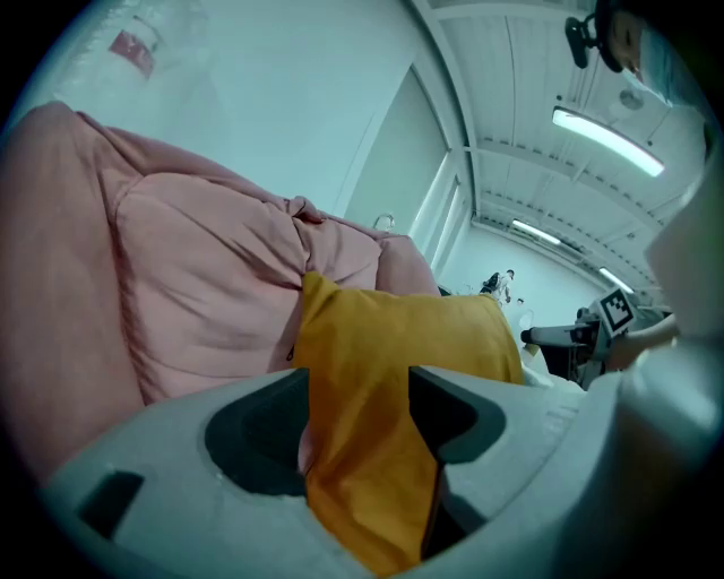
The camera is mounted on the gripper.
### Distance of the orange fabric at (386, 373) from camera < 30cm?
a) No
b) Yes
b

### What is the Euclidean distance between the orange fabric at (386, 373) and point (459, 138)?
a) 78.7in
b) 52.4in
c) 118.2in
c

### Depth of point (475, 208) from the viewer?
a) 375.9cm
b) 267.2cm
a

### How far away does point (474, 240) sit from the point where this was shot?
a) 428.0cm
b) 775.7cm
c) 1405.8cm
a

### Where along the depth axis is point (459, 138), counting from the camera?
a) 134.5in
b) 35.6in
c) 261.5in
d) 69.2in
d

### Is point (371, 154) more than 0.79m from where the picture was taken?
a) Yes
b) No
a

